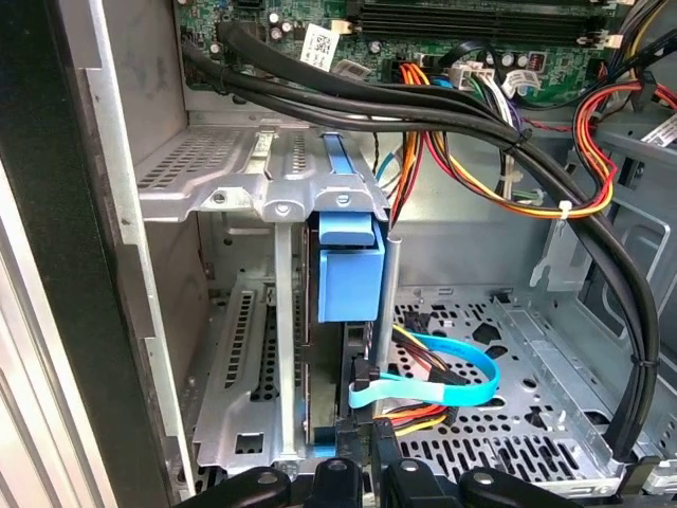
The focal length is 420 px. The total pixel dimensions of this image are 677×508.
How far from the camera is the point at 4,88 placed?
0.292ft

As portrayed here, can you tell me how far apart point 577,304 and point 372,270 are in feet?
0.662

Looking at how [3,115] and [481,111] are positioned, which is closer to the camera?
[3,115]

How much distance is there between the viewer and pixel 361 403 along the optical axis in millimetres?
152

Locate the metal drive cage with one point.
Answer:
(266, 180)

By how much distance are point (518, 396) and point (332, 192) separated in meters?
0.189

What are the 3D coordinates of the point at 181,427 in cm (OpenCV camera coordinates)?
(-5.7, 6.1, 15.0)

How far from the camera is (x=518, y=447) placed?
0.694 feet

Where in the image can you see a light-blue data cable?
(467, 395)

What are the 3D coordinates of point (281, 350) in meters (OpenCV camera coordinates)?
(-0.021, 0.034, 0.153)

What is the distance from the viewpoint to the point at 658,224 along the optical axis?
21.1 cm

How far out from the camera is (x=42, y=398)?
0.403ft

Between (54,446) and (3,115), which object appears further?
(54,446)

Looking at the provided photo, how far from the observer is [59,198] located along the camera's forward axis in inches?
3.97

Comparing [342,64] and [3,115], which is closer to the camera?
[3,115]

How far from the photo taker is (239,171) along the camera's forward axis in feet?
0.529

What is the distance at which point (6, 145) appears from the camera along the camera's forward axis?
0.309 feet

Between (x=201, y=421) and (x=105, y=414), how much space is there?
6.7 cm

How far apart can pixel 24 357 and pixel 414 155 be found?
0.173m
